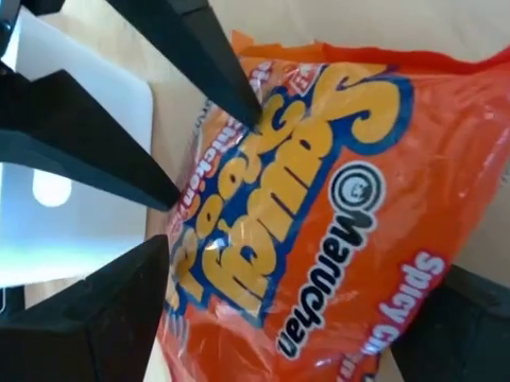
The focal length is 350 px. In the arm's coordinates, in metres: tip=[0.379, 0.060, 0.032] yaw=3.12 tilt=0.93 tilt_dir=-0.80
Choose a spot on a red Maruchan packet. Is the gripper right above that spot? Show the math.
Red Maruchan packet: pixel (328, 211)
Where the gripper would land: (264, 250)
Offset right in the image ~ 0.032 m
Offset up in the image ~ 0.007 m
Image right, in the arm's axes = (cos(yaw), sin(yaw)) = (cos(3.12), sin(3.12)) = (-1.000, 0.022)
Image up, in the arm's axes = (-sin(yaw), cos(yaw)) = (-0.022, -1.000)
Move = offset right * image right + offset up * image up = 0.032 * (-1.000, 0.022) + 0.007 * (-0.022, -1.000) = (-0.032, -0.006) m
Target = tip + move = (0.379, 0.060) + (-0.032, -0.006) = (0.347, 0.054) m
Distance to move = sqrt((-0.032)**2 + (-0.006)**2) = 0.033 m
Lined up (within 0.02 m)? 0.033 >= 0.02, so no
